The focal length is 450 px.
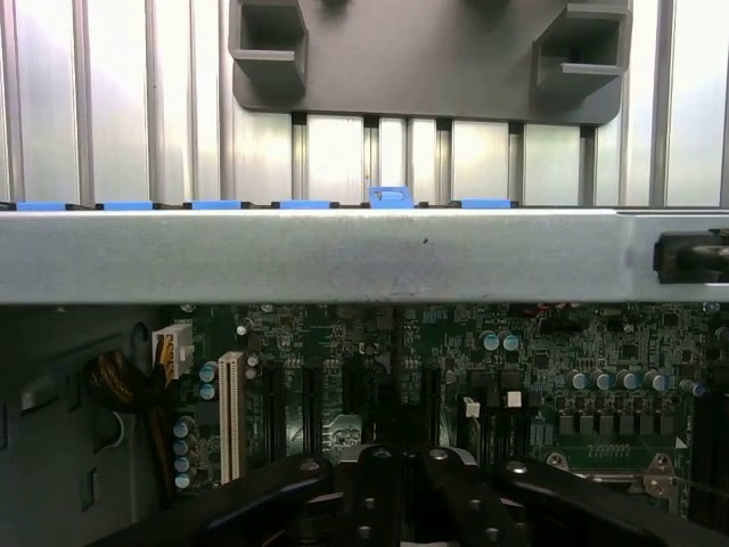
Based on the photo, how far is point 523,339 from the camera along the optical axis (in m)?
0.231

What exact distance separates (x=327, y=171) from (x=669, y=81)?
0.193 metres

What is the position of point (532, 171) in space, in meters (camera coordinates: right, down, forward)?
(0.093, -0.059, 0.245)

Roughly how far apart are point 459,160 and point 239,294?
193mm

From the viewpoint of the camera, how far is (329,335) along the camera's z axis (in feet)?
0.762

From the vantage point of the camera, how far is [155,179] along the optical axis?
24.6 centimetres

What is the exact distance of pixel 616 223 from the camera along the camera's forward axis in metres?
0.079

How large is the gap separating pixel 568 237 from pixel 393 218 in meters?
0.031

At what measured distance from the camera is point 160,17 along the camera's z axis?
9.50 inches

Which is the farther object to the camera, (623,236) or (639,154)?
(639,154)

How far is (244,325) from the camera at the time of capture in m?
0.230

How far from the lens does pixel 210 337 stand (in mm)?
232

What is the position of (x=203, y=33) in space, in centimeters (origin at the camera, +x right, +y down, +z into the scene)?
(-8.7, -13.4, 24.2)

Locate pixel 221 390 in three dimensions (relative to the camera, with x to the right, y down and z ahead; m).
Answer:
(-0.070, 0.055, 0.222)

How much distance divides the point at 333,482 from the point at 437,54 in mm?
220

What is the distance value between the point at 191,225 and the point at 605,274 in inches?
2.93

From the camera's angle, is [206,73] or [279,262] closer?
[279,262]

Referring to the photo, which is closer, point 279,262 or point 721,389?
point 279,262

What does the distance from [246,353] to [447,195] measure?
136mm

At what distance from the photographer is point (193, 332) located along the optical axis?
0.232 m

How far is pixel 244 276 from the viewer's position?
80 millimetres
